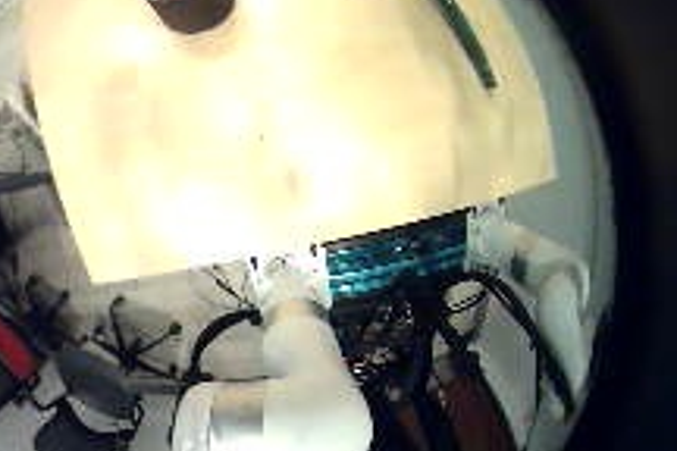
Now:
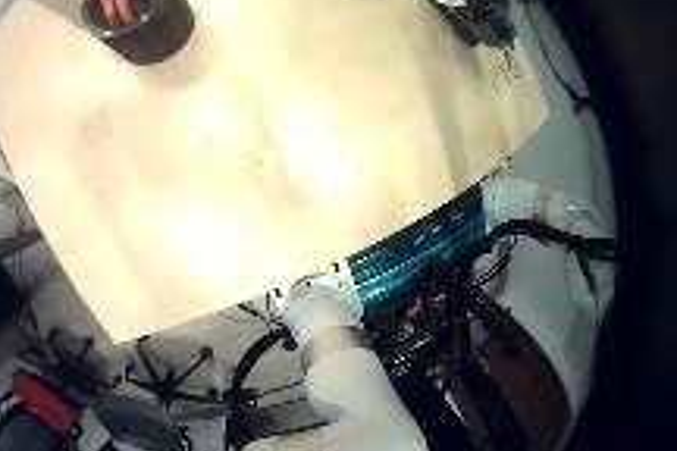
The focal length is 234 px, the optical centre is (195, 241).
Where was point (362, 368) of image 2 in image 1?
[318, 336]
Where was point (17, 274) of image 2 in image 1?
[9, 215]
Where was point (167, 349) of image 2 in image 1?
[139, 317]
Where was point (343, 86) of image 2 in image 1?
[352, 93]
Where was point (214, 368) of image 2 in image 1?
[179, 345]
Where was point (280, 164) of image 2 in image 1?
[280, 147]
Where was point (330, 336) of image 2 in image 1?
[294, 305]
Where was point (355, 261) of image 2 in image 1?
[332, 252]
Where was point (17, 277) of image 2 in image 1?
[8, 218]
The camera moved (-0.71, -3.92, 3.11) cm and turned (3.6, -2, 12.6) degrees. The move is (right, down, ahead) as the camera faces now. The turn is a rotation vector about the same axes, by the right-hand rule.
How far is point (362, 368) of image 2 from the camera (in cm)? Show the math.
Match in image 1: (318, 336)
Lens distortion: too large to triangulate
Depth ≈ 19.1 cm
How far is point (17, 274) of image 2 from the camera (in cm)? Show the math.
Match in image 1: (9, 215)
Lens distortion: too large to triangulate
Depth ≈ 154.7 cm
